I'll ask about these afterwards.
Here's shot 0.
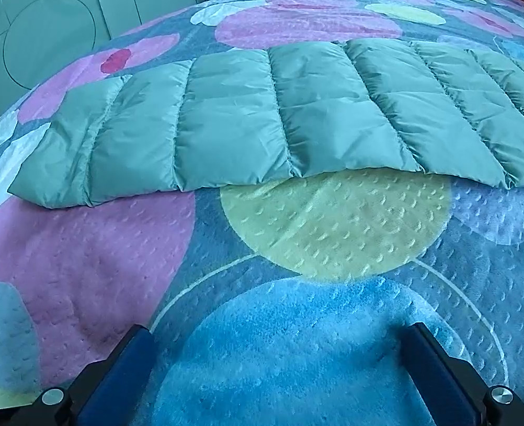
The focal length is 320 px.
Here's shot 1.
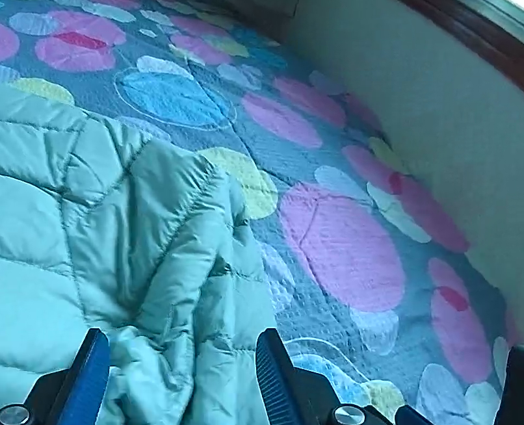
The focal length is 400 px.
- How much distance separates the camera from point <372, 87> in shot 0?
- ~166 mm
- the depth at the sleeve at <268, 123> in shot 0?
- ~150 mm
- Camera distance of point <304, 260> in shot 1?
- ~373 mm
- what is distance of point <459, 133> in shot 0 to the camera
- ~137 mm
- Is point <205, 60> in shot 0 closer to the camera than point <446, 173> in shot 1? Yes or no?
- yes
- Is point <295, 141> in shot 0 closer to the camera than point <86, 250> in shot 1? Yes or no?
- yes
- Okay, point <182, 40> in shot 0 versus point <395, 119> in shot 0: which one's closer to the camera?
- point <395, 119> in shot 0
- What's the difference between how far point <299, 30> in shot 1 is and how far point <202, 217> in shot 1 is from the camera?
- ~793 mm
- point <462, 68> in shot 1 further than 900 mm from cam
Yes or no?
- no
